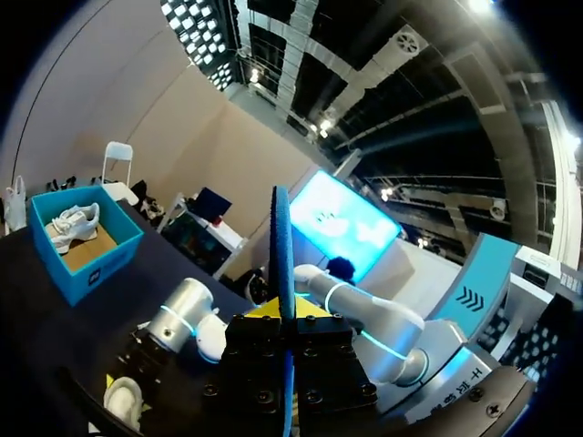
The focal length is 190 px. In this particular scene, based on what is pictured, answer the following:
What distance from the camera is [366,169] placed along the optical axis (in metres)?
7.707

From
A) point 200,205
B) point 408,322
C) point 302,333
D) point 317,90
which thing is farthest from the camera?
point 317,90

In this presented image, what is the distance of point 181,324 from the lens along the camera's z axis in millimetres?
334

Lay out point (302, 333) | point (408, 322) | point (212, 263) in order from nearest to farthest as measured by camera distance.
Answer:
1. point (302, 333)
2. point (408, 322)
3. point (212, 263)

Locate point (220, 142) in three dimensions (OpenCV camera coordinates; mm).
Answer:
(-865, -1008, 2165)

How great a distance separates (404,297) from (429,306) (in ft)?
1.916

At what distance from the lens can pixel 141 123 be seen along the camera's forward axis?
149.7cm

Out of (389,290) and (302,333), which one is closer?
(302,333)

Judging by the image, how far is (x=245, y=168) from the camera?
2.184 metres

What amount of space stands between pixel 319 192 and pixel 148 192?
2.254 metres

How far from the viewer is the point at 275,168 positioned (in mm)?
2183

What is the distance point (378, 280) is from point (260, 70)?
8176 mm

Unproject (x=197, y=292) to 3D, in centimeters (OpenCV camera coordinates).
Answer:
(-22.0, 16.7, 40.1)

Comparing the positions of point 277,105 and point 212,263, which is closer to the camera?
point 212,263

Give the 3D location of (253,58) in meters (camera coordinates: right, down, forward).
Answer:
(-1.406, -6.389, 5.376)

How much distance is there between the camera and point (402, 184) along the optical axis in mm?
6735

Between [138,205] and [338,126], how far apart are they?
704.9 centimetres

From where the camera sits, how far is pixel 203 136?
215.2 centimetres

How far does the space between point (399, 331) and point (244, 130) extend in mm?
2440

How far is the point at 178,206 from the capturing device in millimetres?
1623

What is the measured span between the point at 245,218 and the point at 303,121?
6.809 metres

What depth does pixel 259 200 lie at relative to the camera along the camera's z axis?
2.201 m

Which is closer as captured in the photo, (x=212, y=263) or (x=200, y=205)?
(x=200, y=205)
